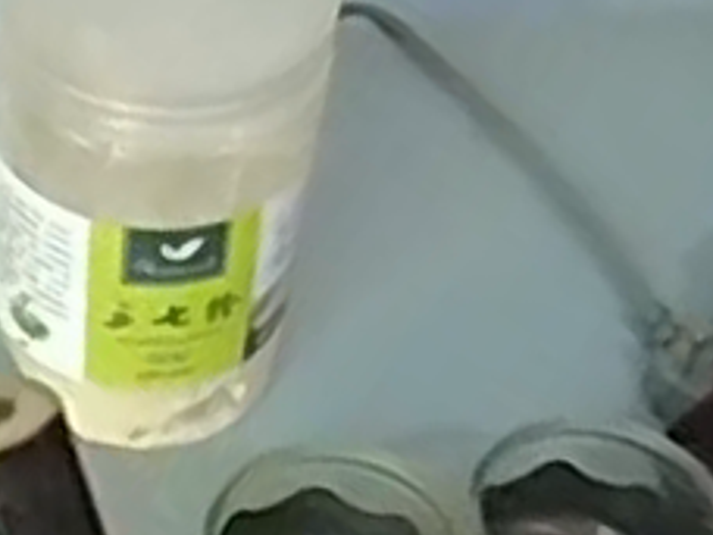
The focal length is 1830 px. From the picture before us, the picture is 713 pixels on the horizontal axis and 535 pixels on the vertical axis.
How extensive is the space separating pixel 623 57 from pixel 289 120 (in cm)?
27.4

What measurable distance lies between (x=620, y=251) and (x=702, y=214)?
0.045 meters

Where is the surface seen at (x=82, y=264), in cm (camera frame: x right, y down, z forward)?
(-8.0, -0.1, 53.4)

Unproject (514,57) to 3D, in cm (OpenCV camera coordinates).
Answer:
(5.9, -8.0, 73.6)

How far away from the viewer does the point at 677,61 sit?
780 millimetres

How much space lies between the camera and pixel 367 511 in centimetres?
54.6

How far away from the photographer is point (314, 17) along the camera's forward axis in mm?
523

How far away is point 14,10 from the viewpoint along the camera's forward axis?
0.500 metres

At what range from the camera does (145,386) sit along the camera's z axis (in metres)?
0.569

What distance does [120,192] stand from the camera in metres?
0.512

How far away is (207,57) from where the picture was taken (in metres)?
0.508

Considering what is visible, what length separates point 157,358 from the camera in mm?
559

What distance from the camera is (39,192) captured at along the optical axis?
52.2 cm

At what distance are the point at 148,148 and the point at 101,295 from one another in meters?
0.057

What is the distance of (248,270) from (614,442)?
120 mm

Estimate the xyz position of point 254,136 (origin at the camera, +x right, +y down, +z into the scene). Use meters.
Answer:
(-0.028, -0.036, 0.515)

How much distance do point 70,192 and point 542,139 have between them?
0.828ft
